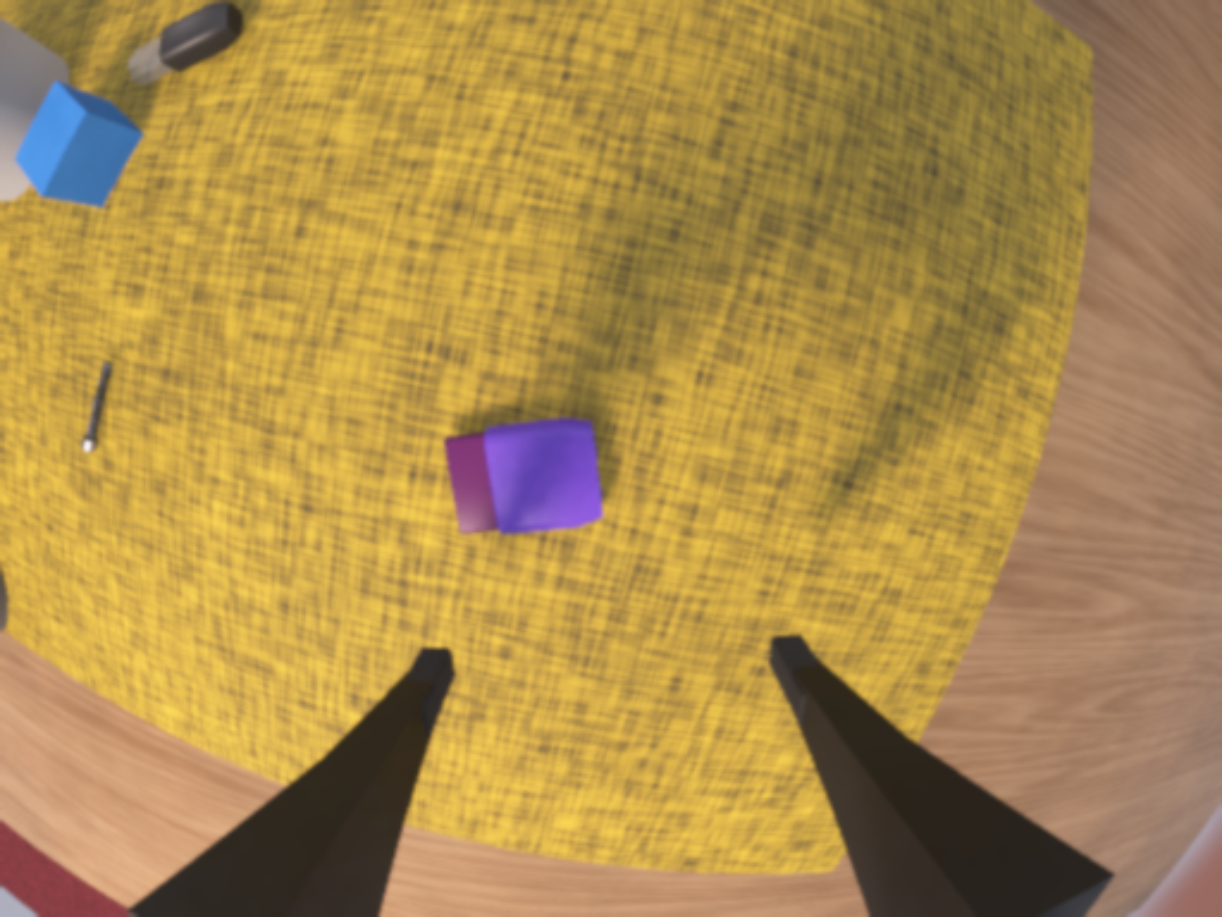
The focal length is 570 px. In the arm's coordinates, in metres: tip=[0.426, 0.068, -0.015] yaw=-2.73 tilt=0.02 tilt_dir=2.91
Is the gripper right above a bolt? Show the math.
Bolt: pixel (96, 407)
Going straight down, the gripper lands at: (608, 598)
Gap right in the image ≈ -0.165 m
Gap up in the image ≈ 0.063 m
Image right, in the arm's axes = (cos(yaw), sin(yaw)) = (cos(-2.73), sin(-2.73)) = (-0.916, -0.400)
Image up, in the arm's axes = (-sin(yaw), cos(yaw)) = (0.400, -0.916)
Move = gap right × image right + gap up × image up = -0.165 × (-0.916, -0.400) + 0.063 × (0.400, -0.916) = (0.176, 0.008) m
Target = tip + move = (0.426, 0.068) + (0.176, 0.008) = (0.602, 0.076) m
Distance to move = √(0.176² + 0.008²) = 0.176 m
Lined up (within 0.02 m)? 0.176 ≥ 0.02, so no
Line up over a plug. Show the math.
Plug: pixel (526, 476)
Going straight down, the gripper lands at: (608, 598)
Gap right in the image ≈ -0.019 m
Gap up in the image ≈ 0.038 m
Image right, in the arm's axes = (cos(yaw), sin(yaw)) = (cos(-2.73), sin(-2.73)) = (-0.916, -0.400)
Image up, in the arm's axes = (-sin(yaw), cos(yaw)) = (0.400, -0.916)
Move = gap right × image right + gap up × image up = -0.019 × (-0.916, -0.400) + 0.038 × (0.400, -0.916) = (0.033, -0.027) m
Target = tip + move = (0.426, 0.068) + (0.033, -0.027) = (0.459, 0.041) m
Distance to move = √(0.033² + (-0.027)²) = 0.043 m
Already lined up (within 0.02 m)? 0.043 ≥ 0.02, so no
